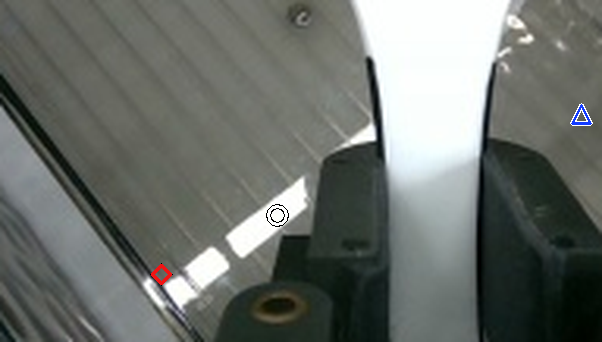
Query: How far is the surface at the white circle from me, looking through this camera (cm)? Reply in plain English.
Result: From the viewpoint of this photo, the surface at the white circle is 19 cm away.
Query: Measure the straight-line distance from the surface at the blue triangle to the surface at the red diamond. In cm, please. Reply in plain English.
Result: The Euclidean distance from the surface at the blue triangle to the surface at the red diamond measures 13 cm.
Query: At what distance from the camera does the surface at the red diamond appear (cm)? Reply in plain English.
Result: The camera sees the surface at the red diamond at a depth of 19 cm.
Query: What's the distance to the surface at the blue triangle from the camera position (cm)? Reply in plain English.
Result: The z-distance from the camera to the surface at the blue triangle is 20 cm.
